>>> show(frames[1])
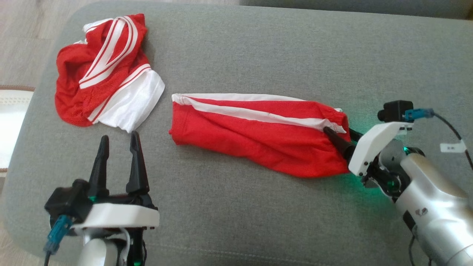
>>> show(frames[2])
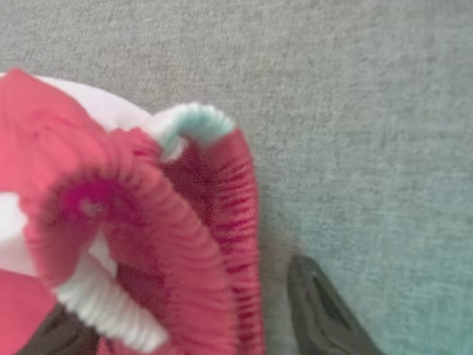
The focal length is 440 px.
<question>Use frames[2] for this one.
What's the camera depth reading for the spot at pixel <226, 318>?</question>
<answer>0.080 metres</answer>
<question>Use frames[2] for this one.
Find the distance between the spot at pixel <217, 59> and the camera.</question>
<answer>0.127 metres</answer>
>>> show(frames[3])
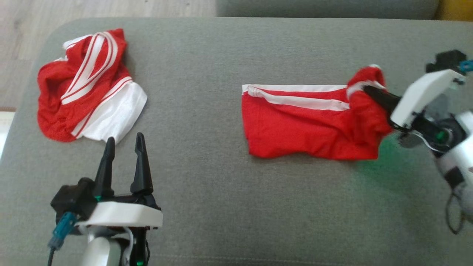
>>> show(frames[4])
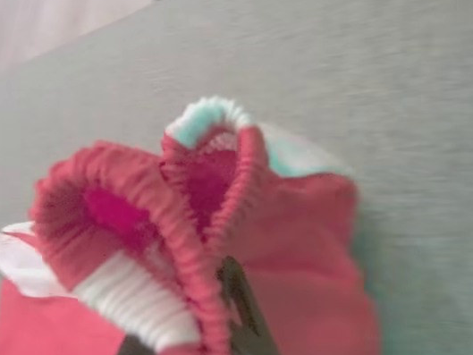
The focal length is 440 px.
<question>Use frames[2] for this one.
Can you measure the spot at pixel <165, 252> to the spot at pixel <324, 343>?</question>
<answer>0.033 metres</answer>
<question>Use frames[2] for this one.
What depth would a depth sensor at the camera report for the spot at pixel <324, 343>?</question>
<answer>0.078 metres</answer>
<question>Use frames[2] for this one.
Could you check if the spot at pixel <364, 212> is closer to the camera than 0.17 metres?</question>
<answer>Yes</answer>
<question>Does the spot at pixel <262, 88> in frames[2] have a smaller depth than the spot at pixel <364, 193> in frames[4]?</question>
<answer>Yes</answer>
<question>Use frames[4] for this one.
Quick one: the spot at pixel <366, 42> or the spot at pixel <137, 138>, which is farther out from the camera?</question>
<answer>The spot at pixel <137, 138></answer>
